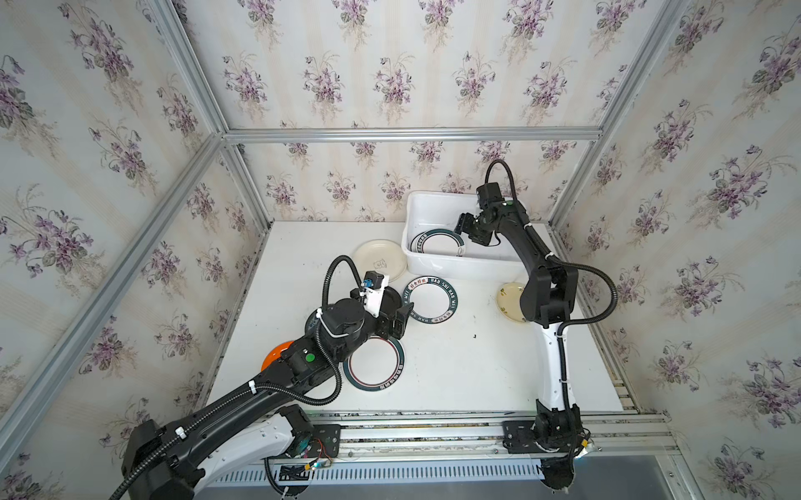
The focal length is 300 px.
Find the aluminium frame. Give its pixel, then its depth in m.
(597, 134), 0.988 m
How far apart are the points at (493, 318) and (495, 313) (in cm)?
2.3
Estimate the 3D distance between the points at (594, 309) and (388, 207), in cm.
83.3
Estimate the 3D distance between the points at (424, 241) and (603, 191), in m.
0.629
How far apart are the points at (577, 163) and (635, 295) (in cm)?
49.5
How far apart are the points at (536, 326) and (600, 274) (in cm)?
17.8
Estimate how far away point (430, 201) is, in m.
1.140
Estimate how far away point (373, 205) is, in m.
1.237
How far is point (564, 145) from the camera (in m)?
1.053
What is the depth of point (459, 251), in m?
1.118
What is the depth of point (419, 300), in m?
1.026
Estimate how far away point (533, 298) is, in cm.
62.9
